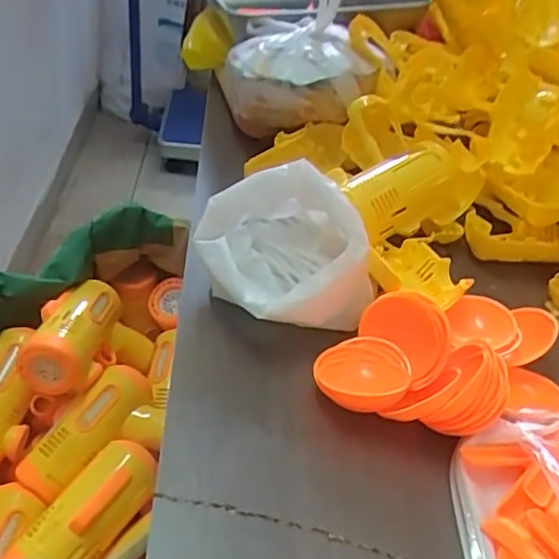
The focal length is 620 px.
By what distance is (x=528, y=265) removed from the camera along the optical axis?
52.8 centimetres

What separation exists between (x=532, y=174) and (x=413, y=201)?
132mm

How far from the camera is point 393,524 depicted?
1.082ft

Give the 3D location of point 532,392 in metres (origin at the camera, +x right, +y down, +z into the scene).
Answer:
(0.166, 0.075, 0.411)

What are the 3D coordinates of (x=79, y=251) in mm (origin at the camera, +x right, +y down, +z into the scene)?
(-200, -28, 608)

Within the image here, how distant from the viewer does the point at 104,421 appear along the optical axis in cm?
55.6

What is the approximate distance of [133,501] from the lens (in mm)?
508

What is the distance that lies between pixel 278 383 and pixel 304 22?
42.2cm

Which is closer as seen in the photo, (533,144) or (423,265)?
(423,265)

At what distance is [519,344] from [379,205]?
0.475 feet

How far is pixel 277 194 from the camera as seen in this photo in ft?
1.518

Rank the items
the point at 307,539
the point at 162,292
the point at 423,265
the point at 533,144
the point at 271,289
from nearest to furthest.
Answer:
the point at 307,539, the point at 271,289, the point at 423,265, the point at 533,144, the point at 162,292

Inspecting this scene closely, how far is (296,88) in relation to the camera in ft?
1.874

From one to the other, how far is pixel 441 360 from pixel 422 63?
0.324 m

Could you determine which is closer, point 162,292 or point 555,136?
point 555,136

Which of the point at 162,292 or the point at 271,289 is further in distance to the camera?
the point at 162,292

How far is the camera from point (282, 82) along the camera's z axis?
57.2cm

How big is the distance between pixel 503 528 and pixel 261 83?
1.412ft

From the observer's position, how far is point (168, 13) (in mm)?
1936

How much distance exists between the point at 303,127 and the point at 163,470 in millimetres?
369

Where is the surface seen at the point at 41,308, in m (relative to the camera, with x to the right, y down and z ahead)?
(-0.232, 0.028, 0.591)

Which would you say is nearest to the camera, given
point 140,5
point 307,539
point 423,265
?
point 307,539

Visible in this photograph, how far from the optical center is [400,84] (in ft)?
1.880
